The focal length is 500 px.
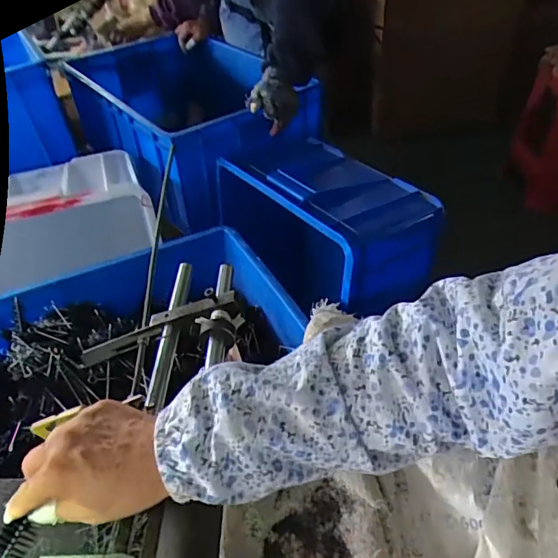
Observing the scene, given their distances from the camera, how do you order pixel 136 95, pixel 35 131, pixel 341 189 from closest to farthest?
pixel 341 189 < pixel 35 131 < pixel 136 95

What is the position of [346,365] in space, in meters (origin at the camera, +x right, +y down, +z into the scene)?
(0.042, 0.055, 0.313)

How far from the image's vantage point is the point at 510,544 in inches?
15.23

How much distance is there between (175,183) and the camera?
1.008 metres

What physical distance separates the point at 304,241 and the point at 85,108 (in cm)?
65.3

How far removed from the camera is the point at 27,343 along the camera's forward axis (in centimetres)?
75.1

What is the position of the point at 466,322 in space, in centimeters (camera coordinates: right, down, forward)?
(10.6, 2.5, 28.0)

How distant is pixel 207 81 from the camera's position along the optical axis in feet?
4.254

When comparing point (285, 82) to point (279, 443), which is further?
point (285, 82)

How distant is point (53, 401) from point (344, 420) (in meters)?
0.542

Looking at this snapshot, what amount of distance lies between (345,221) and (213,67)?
71.6 centimetres

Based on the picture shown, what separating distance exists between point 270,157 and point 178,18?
0.652 metres

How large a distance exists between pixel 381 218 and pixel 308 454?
1.976 ft

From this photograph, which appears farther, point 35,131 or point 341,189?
point 35,131

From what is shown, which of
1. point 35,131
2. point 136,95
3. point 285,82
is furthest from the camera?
point 136,95

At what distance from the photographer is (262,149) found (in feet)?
3.256

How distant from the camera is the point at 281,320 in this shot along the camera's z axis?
0.825 m

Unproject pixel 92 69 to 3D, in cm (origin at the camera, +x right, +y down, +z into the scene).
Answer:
(-44.7, -50.2, 119.3)

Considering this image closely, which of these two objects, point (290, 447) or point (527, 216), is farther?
point (527, 216)

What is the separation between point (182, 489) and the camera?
1.005 feet

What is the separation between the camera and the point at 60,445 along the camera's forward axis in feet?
1.049

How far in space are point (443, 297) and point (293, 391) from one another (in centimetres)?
11.4

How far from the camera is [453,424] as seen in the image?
296 mm
